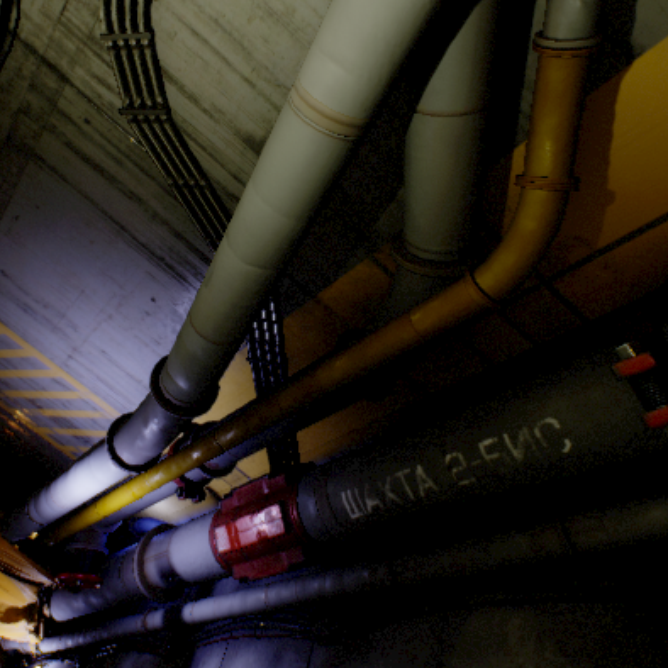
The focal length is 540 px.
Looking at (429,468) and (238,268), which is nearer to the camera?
(238,268)

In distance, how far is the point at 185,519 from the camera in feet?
29.4

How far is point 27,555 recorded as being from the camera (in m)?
9.03

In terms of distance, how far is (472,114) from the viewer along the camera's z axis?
3.06 metres

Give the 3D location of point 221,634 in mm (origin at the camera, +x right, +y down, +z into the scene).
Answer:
(-1337, 3345, 6614)

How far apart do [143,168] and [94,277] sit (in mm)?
1721

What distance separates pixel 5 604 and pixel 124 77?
34.3 feet

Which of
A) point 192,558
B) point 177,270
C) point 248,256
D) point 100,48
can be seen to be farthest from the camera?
point 192,558

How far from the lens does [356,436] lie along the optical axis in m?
6.44

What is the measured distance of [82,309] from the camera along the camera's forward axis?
6185 mm

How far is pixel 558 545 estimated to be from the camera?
12.8ft

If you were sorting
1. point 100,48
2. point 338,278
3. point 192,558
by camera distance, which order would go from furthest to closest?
point 192,558
point 338,278
point 100,48

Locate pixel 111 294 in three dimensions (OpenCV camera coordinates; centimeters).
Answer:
(-254, -46, 588)

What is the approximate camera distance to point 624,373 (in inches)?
130

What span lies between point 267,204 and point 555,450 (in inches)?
97.7

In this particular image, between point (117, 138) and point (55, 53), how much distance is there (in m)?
0.85

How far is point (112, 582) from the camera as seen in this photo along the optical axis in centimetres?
832

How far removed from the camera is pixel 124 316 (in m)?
6.07

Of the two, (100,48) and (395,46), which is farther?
(100,48)

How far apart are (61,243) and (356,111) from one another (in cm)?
420

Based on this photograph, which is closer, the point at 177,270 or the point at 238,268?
the point at 238,268

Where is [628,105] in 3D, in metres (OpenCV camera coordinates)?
(1.83, -1.46, 3.51)

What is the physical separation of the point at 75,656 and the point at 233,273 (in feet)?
28.6
